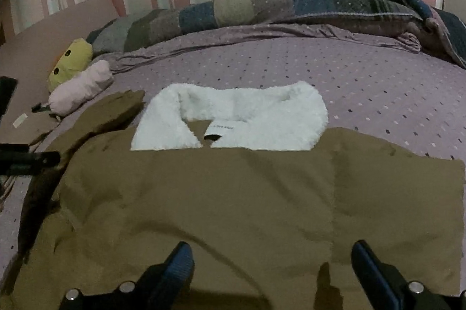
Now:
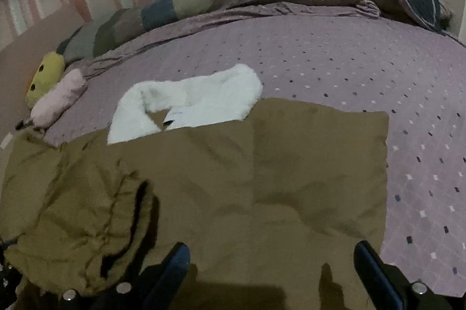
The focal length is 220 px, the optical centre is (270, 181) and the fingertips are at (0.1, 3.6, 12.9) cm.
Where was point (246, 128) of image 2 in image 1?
[324, 162]
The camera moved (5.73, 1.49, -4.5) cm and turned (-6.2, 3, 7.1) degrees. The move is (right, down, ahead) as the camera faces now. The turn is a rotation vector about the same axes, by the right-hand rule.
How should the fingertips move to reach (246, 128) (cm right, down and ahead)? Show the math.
Match in image 1: (324, 162)
Lens distortion: small
With the camera's turn undone = (324, 162) rotated by (6.2, -3, -7.1) degrees = (309, 132)
Shift in x = 309 - 246 = 63 px
Pixels from centre = 309 - 270 = 39 px
Depth = (focal length × move right - pixels from centre × move ahead) / shift = (220 × 5.73 - 39 × (-4.5)) / 63 = (1260.6 - (-175.5)) / 63 = 1436.1 / 63 = 22.8 cm
Right of the camera ≈ -2.6 cm
Down from the camera ≈ -5.7 cm
From the fingertips = (right, down, depth) - fingertips = (-2.6, -5.7, 22.8) - (0.1, 3.6, 12.9) = (-2.7, -9.3, 9.9) cm
Would the fingertips close on that exact spot? no
